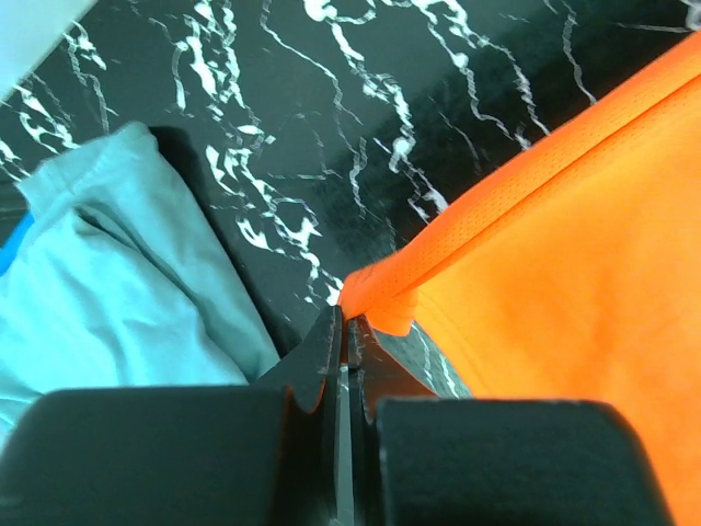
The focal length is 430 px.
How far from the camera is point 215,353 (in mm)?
275

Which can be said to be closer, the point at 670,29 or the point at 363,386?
the point at 363,386

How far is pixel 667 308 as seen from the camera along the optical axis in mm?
214

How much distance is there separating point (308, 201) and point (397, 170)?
0.06 meters

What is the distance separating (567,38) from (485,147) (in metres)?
0.07

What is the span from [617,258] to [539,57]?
0.376ft

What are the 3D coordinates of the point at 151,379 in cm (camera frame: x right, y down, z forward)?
(-13.1, 7.4, 27.8)

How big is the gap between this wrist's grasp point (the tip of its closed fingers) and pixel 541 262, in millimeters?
124

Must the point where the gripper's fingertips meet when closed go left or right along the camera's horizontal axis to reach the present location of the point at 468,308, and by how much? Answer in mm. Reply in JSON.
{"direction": "right", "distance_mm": 66}

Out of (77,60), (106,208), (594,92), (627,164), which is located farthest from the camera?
(77,60)

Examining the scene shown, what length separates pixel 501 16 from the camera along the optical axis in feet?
0.75

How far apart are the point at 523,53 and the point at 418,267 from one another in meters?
0.17

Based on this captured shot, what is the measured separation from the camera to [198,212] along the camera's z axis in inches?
11.67

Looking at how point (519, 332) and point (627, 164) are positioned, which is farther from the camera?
point (519, 332)

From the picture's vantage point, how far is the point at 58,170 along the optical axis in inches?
11.32

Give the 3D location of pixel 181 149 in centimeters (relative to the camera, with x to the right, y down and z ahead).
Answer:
(-11.9, -8.2, 29.6)

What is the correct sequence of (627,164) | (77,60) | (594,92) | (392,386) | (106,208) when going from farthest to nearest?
1. (77,60)
2. (106,208)
3. (594,92)
4. (627,164)
5. (392,386)

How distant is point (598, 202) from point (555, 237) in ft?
0.08

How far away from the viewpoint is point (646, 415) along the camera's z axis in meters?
0.23

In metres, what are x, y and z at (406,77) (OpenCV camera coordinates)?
(0.032, -0.111, 0.248)

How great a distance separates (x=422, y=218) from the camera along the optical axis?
263 mm

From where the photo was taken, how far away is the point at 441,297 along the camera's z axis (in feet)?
0.78

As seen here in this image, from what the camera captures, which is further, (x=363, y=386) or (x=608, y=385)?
(x=608, y=385)

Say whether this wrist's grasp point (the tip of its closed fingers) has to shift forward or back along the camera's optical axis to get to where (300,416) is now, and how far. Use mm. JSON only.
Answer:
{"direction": "back", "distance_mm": 109}

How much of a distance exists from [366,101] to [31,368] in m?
0.32

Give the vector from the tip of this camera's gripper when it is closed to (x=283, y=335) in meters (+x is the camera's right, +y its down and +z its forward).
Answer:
(-0.048, 0.030, 0.157)

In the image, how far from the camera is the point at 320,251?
285 mm
